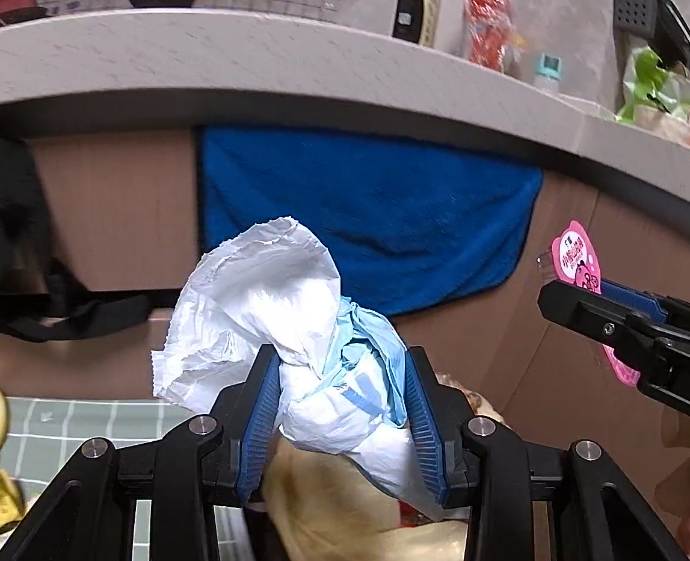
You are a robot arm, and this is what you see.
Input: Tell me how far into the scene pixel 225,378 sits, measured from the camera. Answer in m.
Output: 0.106 m
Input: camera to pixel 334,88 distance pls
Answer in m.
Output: 0.230 m
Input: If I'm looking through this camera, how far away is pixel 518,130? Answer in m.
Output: 0.306 m
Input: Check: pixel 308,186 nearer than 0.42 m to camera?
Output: yes
